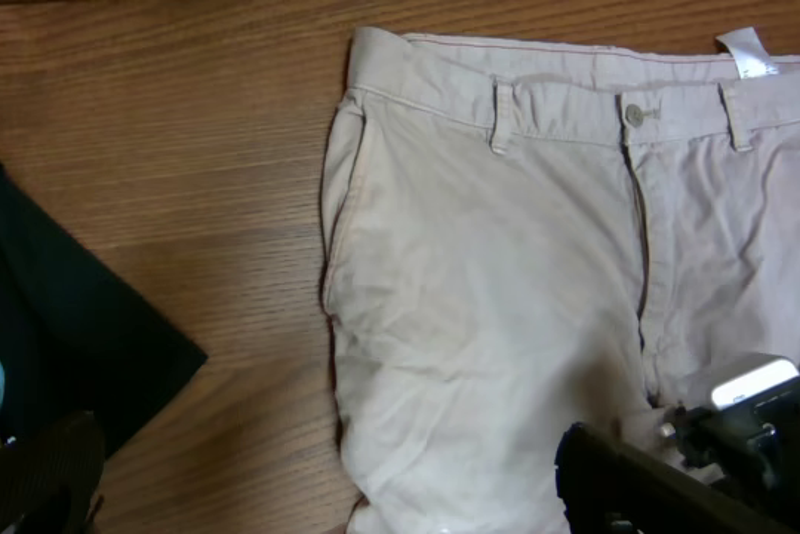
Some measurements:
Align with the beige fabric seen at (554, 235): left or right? right
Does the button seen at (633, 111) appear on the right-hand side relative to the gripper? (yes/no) yes
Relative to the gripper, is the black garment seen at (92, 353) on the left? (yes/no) yes
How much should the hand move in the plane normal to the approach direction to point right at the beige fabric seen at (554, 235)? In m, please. 0.163 meters right; 0.062 meters down
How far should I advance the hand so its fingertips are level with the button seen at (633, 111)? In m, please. 0.313 meters
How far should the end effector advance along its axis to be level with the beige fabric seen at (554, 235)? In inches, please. 10.2 inches
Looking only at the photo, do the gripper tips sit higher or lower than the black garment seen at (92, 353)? lower
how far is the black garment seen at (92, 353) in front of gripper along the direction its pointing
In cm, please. 17.7 centimeters
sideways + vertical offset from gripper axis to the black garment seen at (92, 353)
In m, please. 0.152 meters left; 0.109 meters down
